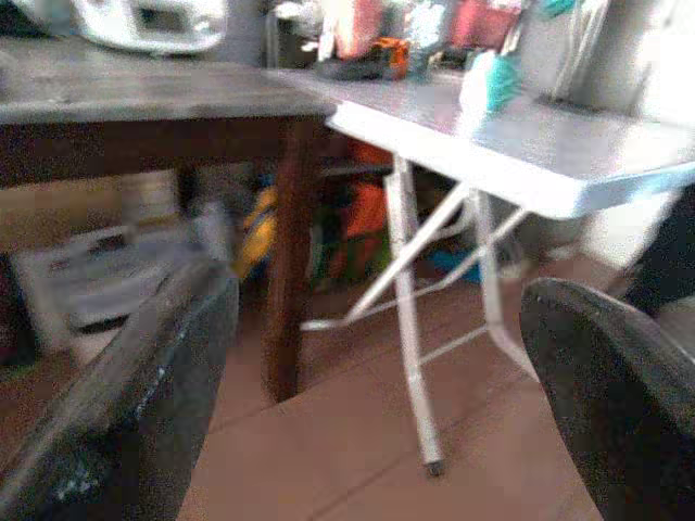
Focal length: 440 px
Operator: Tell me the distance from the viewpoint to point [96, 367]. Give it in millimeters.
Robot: 63
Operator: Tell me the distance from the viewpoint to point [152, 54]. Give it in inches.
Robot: 32.7
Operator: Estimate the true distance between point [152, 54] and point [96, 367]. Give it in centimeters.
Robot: 92.9
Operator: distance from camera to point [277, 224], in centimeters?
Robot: 79.4
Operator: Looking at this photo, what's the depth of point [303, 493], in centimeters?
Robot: 85.2
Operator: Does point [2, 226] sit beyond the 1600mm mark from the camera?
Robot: No.
